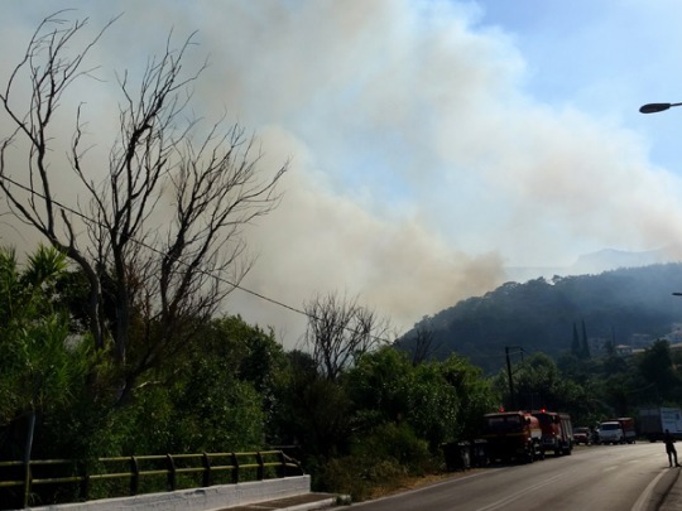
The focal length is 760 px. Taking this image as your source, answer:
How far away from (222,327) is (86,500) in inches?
1665

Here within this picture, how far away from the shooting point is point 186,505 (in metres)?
16.5

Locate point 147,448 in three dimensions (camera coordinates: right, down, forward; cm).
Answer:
(-461, 460, 1784)

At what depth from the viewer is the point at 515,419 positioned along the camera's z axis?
4391 cm

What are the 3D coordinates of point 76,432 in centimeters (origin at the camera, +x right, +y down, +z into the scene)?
(-500, 334, 1413)

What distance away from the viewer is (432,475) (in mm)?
34930

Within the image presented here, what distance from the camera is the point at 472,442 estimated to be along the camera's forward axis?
4073cm

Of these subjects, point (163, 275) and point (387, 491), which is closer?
point (163, 275)

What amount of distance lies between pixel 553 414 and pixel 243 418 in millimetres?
35250

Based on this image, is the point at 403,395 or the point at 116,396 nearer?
the point at 116,396

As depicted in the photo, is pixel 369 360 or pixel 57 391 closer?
pixel 57 391

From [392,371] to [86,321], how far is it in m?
15.8

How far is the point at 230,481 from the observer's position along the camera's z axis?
1982 centimetres

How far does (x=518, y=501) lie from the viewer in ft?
65.2

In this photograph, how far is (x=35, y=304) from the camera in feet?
39.6

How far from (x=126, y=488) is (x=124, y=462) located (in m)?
0.54

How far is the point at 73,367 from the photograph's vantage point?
13.1 metres

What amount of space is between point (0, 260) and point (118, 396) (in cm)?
684

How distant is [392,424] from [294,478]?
13.0 meters

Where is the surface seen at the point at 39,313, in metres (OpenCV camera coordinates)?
(-5.07, 0.98, 12.54)

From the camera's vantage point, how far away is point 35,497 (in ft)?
43.4

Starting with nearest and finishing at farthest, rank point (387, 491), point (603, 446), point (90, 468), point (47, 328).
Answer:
1. point (47, 328)
2. point (90, 468)
3. point (387, 491)
4. point (603, 446)

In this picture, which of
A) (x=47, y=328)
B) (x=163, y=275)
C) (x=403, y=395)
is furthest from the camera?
(x=403, y=395)
